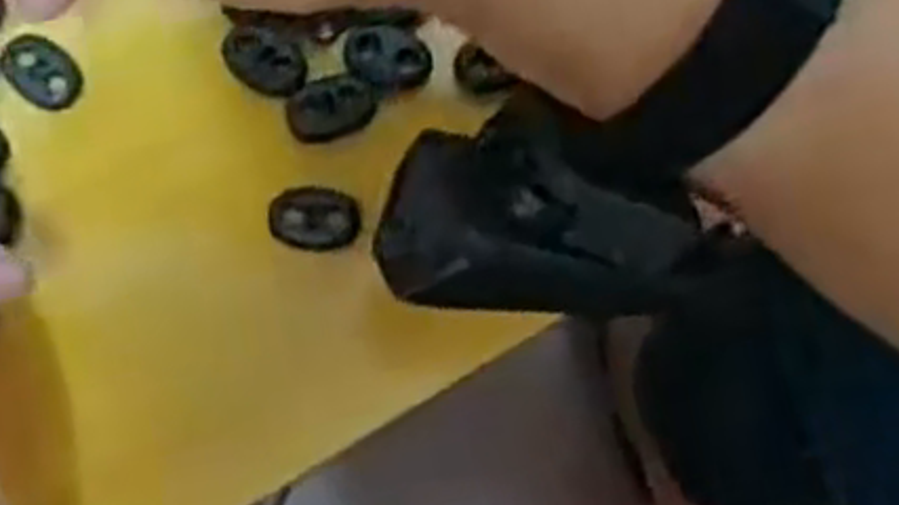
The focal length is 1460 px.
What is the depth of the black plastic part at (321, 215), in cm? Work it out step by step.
Endpoints: (267, 219), (362, 219)
True size ≈ 2.3 cm
Apparent size = 362 − 267 = 95 px
Depth = focal length × true size / apparent size = 1460 × 2.3 / 95 = 35.3 cm
